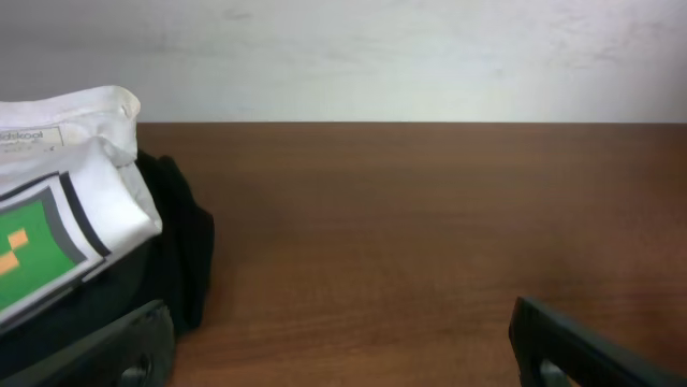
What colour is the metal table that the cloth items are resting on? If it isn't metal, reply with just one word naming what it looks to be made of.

Wood

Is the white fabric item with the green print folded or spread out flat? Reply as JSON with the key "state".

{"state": "folded"}

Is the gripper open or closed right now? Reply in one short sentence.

The gripper is open.

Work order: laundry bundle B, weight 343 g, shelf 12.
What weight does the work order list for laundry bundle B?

343 g

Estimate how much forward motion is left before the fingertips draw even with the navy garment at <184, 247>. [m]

0.193 m

